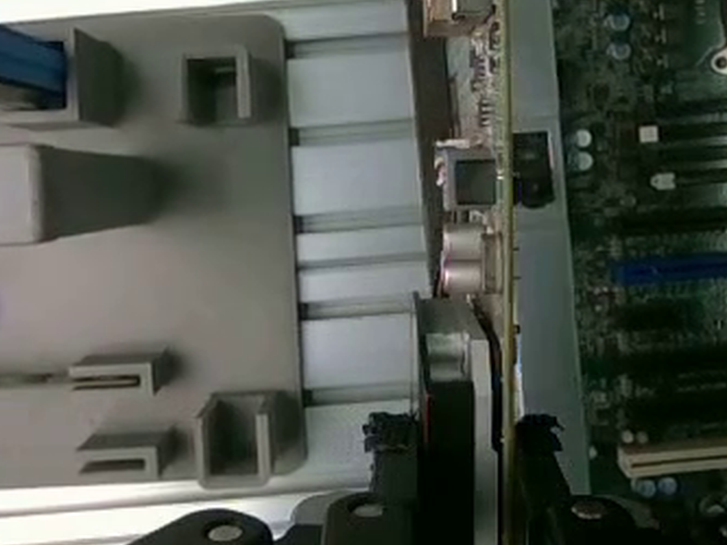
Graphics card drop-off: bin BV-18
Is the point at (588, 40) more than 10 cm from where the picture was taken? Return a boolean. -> true
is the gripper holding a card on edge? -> Yes, it is.
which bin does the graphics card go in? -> BV-18
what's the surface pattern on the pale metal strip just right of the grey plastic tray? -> Parallel bands with dark gaps
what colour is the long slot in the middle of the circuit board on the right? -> The slot is blue.
